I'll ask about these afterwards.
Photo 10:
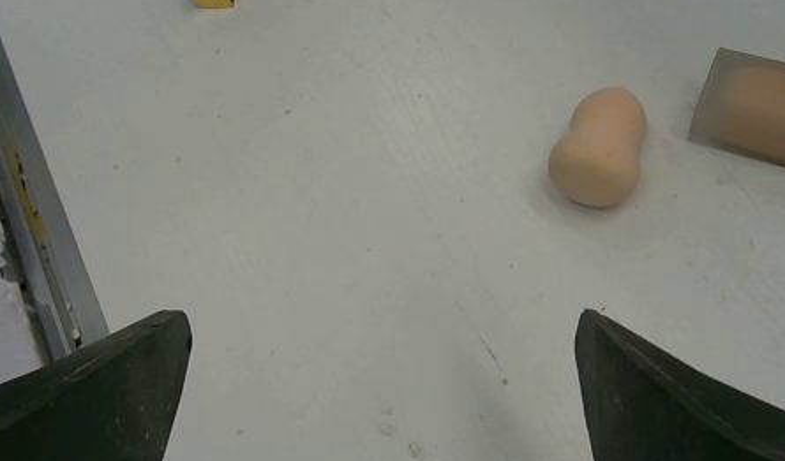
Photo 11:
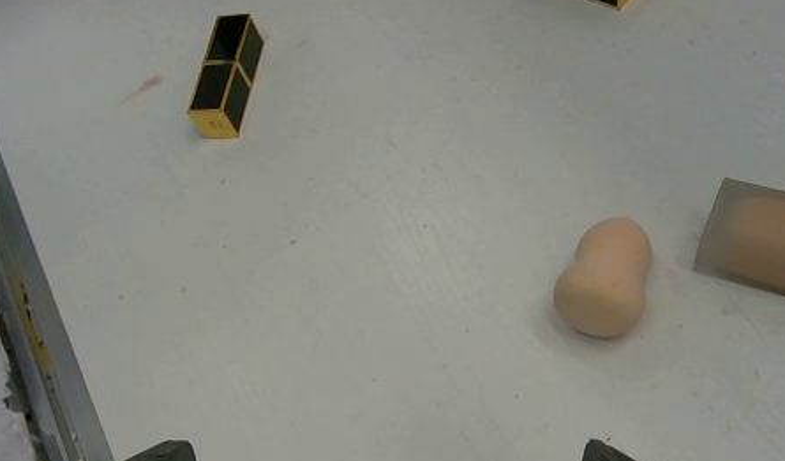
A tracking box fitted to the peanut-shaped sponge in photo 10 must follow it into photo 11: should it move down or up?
down
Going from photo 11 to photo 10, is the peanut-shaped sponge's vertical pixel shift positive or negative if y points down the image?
negative
